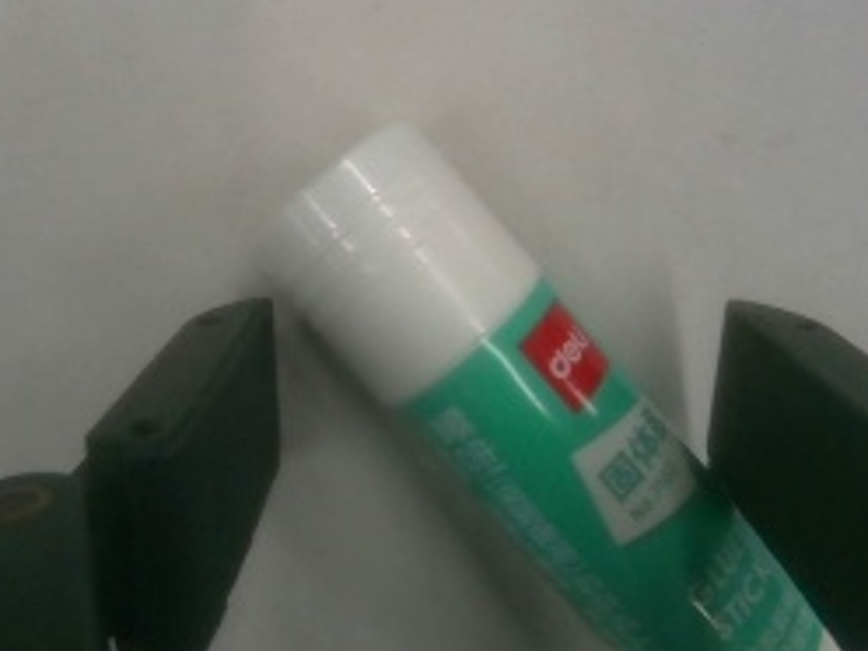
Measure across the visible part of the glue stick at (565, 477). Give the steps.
Actual span: about 2.3 cm
Edges: (509, 529), (648, 402)
Apparent span = sqrt((648 - 509)^2 + (529 - 402)^2) = 188 px
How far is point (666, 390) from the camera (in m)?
0.114
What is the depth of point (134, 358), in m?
0.105
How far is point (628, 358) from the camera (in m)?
0.114
